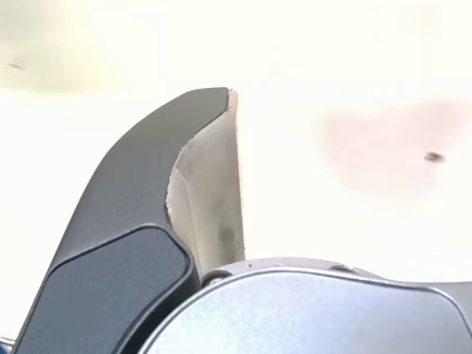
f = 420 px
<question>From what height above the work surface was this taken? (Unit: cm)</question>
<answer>21.9 cm</answer>
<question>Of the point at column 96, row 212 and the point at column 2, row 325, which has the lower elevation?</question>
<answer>the point at column 2, row 325</answer>
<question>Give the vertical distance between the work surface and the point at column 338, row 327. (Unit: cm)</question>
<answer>18.7 cm</answer>
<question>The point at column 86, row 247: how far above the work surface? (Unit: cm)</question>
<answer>17.5 cm</answer>
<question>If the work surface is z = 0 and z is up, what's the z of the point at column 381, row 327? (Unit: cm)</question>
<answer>18.6 cm</answer>
